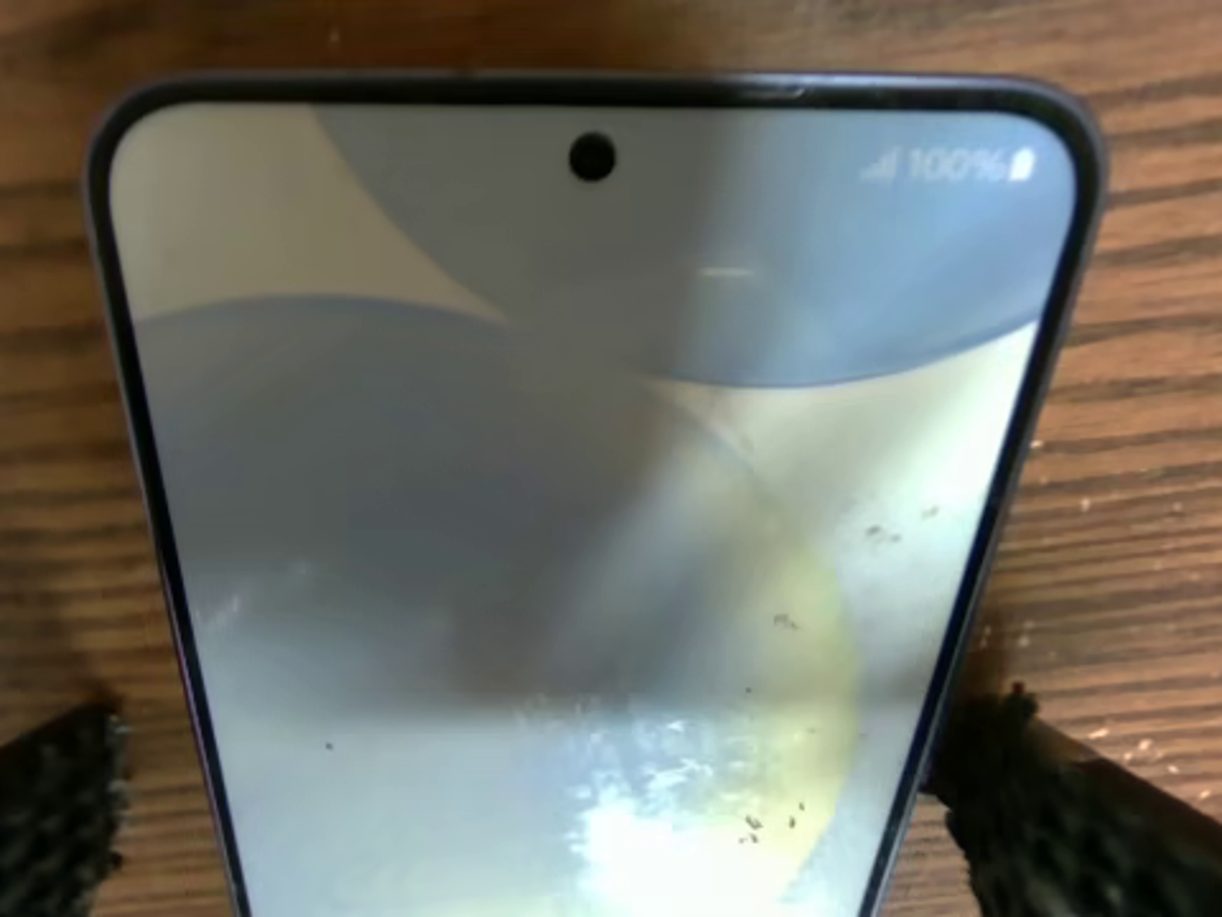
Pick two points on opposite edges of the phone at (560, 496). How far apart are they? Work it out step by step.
True span ≈ 7.9 cm
Opposite edges: (147, 498), (1008, 494)
Span in the image = √((1008 - 147)² + (498 - 494)²) = 861 px
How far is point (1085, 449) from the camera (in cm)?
7.8
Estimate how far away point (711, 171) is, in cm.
6.3
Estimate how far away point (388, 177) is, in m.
0.062
